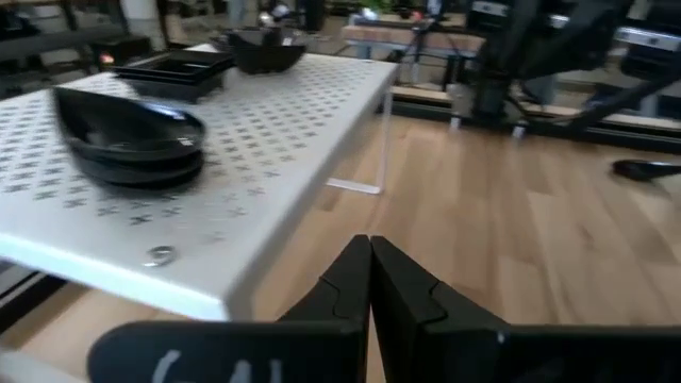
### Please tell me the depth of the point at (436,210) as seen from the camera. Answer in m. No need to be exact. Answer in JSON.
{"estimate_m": 0.42}

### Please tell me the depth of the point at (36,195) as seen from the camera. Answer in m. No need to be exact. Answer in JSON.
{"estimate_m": 0.15}

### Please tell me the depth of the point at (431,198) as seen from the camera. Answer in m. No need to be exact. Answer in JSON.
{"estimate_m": 0.44}

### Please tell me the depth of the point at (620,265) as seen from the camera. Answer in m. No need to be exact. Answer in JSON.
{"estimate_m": 0.35}

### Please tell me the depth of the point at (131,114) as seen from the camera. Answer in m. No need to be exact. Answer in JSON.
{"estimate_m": 0.17}

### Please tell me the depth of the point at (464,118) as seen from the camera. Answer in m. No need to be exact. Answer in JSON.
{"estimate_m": 0.64}

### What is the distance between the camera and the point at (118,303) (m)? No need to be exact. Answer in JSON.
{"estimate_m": 0.29}

